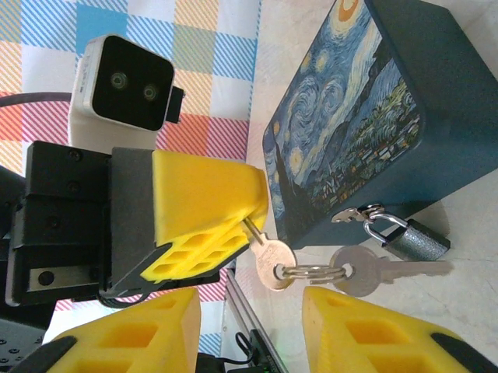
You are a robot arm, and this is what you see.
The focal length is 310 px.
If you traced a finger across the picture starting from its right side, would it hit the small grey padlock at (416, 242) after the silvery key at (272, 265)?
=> No
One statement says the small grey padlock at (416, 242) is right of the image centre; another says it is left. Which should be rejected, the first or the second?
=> The second
